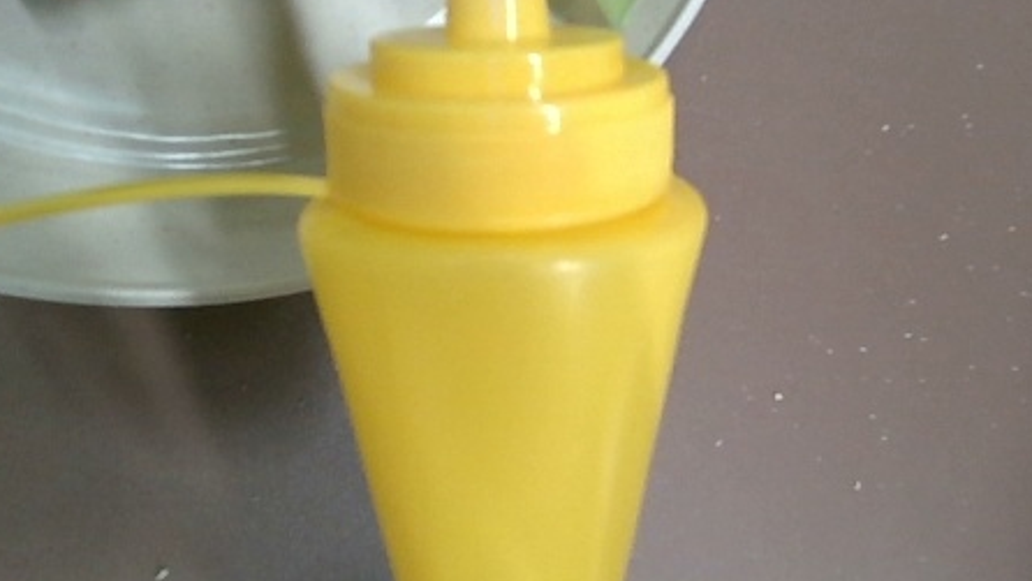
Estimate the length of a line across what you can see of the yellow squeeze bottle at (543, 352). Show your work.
Physical size ~ 3.8 cm
Opposite edges: (319, 306), (668, 378)
Size in the image = sqrt((668 - 319)**2 + (378 - 306)**2) = 356 px
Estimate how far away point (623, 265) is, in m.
0.088
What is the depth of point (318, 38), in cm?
16.1
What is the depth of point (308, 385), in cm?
20.3
